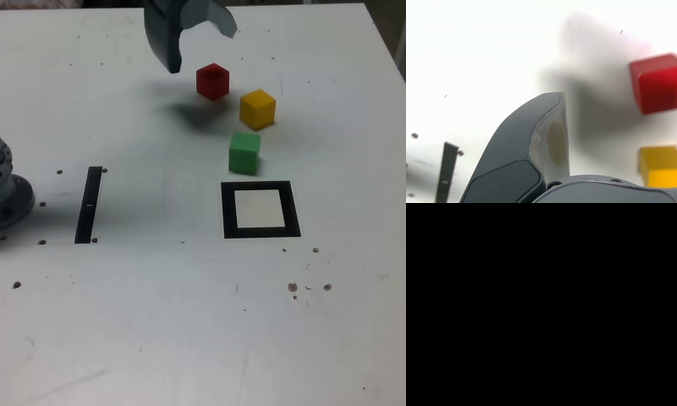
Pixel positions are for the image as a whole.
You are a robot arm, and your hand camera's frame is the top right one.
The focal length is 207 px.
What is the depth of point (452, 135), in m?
0.269
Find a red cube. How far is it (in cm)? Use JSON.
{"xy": [660, 83], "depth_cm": 17.3}
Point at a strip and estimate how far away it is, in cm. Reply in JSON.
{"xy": [446, 173], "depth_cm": 30.6}
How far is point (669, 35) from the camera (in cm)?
18.6
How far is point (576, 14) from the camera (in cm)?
18.6
